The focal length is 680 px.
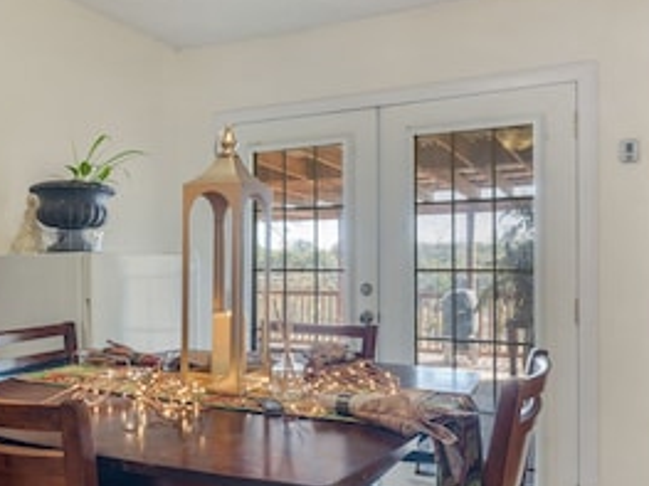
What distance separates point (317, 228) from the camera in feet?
11.6

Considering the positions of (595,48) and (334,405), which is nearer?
(334,405)

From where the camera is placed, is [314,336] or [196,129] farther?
[196,129]

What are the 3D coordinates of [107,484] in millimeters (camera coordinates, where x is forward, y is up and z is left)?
(1161, -430, 388)

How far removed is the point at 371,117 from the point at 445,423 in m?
2.32

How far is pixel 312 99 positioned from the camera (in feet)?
11.7

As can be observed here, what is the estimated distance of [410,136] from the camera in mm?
3326

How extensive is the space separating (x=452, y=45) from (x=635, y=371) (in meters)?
1.66

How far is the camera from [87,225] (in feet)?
8.90

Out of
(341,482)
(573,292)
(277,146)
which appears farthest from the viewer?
(277,146)

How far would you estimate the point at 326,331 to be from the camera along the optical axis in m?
2.42

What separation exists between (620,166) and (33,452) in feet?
8.68

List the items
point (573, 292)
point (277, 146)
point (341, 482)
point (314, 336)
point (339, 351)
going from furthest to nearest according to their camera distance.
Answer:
1. point (277, 146)
2. point (573, 292)
3. point (314, 336)
4. point (339, 351)
5. point (341, 482)

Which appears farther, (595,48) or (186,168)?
(186,168)

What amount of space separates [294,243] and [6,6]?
1.72m

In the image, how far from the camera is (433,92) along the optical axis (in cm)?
329

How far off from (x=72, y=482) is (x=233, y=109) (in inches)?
118

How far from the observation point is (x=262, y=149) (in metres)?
3.69

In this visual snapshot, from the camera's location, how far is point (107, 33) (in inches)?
133

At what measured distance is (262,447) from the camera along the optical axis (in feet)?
3.88

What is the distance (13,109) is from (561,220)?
240 centimetres

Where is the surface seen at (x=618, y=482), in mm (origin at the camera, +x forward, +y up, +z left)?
(2907, -1015, -1225)

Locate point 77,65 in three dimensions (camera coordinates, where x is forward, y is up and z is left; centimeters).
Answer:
(319, 84, 118)
